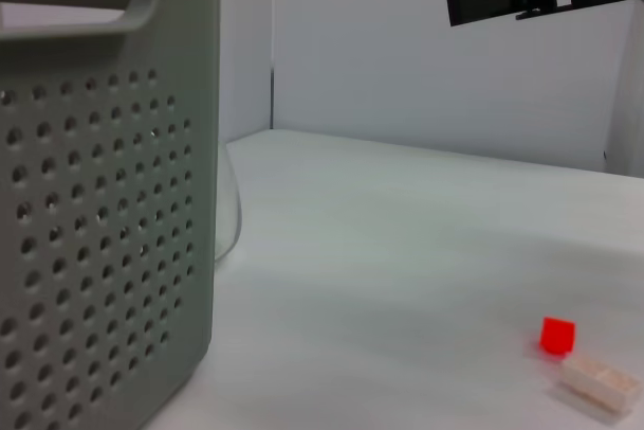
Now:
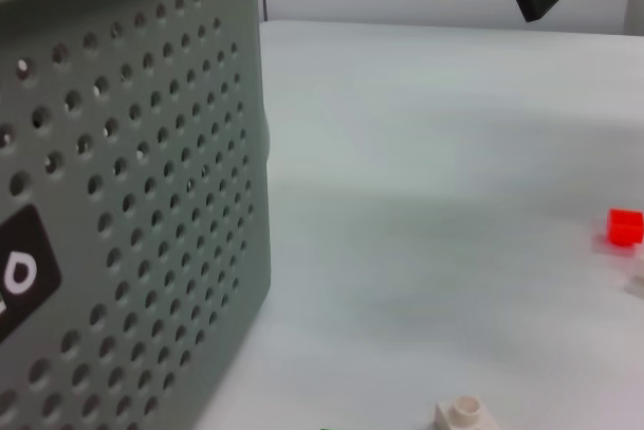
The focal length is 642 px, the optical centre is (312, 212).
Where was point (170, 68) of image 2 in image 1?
[117, 128]
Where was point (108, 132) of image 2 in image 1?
[44, 169]
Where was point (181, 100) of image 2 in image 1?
[124, 157]
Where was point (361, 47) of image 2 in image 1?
[354, 158]
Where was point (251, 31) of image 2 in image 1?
[209, 113]
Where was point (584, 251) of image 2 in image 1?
[516, 355]
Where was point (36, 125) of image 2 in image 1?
out of view
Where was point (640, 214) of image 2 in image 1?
[572, 324]
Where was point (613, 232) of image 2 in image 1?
[545, 339]
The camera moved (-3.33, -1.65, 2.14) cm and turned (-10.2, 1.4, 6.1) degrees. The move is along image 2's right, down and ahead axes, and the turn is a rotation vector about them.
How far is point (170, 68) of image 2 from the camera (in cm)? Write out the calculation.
In image 1: (117, 128)
Lens distortion: small
With the camera's turn undone = (117, 128) rotated by (10.2, -1.4, -6.1) degrees = (78, 30)
Disparity in x = 78 - 170 = -92 px
Pixels from centre = 78 - 312 = -234 px
Depth = (focal length * move right - pixels from centre * move ahead) / disparity = (642 * (-3.33) - (-234) * 2.14) / (-92) = (-2137.86 - (-500.76)) / (-92) = -1637.1 / (-92) = 17.8 cm
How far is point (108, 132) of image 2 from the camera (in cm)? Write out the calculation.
In image 1: (44, 169)
Lens distortion: small
With the camera's turn undone = (44, 169) rotated by (10.2, -1.4, -6.1) degrees = (9, 82)
Disparity in x = 9 - 108 = -99 px
Pixels from centre = 9 - 312 = -303 px
Depth = (focal length * move right - pixels from centre * move ahead) / disparity = (642 * (-3.33) - (-303) * 2.14) / (-99) = (-2137.86 - (-648.42)) / (-99) = -1489.44 / (-99) = 15.0 cm
